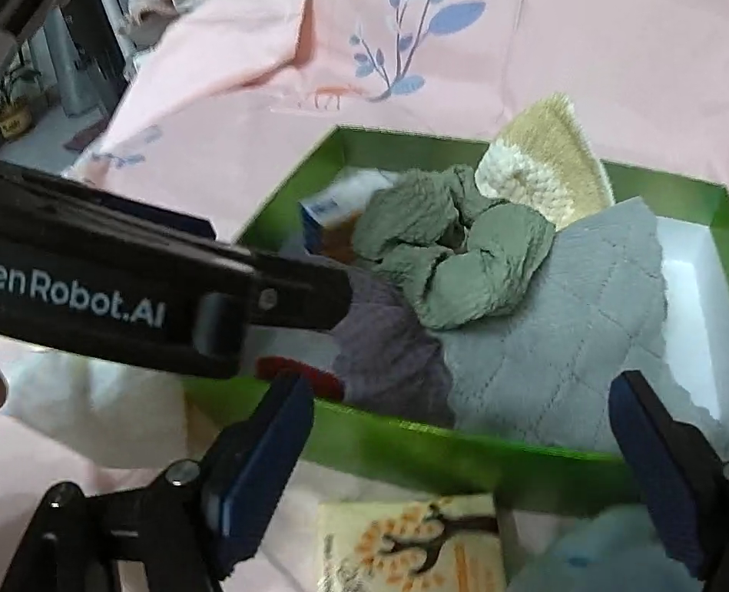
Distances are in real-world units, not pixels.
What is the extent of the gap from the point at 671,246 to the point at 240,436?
299 millimetres

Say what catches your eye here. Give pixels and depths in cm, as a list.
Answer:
- grey quilted cloth (557,329): 19.2 cm
- green box (465,459): 15.6 cm
- crumpled green cloth (457,252): 19.4 cm
- tree-print tissue pack (415,555): 15.9 cm

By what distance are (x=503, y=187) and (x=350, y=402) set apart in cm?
15.6

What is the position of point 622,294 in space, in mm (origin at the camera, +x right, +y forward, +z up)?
(120, 198, -1)

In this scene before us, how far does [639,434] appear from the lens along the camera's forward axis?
86 mm

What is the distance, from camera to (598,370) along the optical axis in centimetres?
19.7

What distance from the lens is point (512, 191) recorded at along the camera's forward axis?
0.262 meters

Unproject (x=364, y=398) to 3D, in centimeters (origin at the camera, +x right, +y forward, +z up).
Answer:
(-0.1, 18.7, -4.1)

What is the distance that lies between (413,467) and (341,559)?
0.048m

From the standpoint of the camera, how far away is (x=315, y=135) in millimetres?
428

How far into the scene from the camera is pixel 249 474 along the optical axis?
83mm

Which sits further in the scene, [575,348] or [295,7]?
[295,7]

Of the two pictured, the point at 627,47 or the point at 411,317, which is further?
the point at 627,47

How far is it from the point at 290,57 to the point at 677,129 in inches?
18.01

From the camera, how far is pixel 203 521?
0.075m

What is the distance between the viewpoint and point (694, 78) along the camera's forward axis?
1.081ft

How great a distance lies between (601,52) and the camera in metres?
0.370
